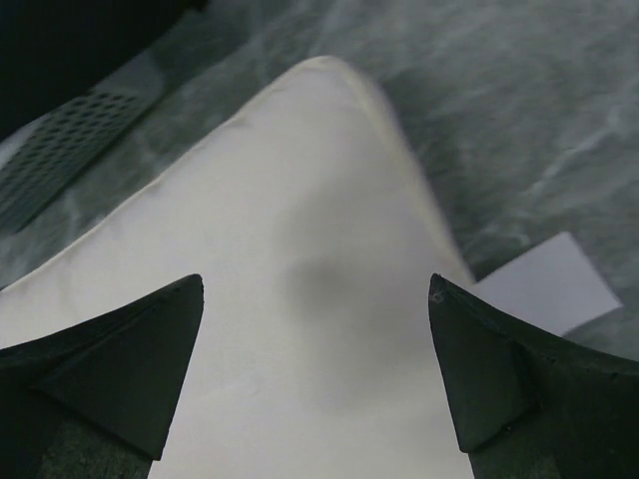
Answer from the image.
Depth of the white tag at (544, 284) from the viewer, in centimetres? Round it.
The camera sees the white tag at (544, 284) at a depth of 23 centimetres.
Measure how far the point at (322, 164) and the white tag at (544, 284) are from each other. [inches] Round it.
Taking depth into account, the point at (322, 164) and the white tag at (544, 284) are 6 inches apart.
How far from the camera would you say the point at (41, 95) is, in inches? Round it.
The point at (41, 95) is at a depth of 9 inches.
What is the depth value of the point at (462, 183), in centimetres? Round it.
The point at (462, 183) sits 25 centimetres from the camera.
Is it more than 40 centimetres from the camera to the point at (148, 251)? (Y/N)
N
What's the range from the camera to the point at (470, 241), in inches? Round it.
From the viewpoint of this photo, the point at (470, 241) is 10 inches away.
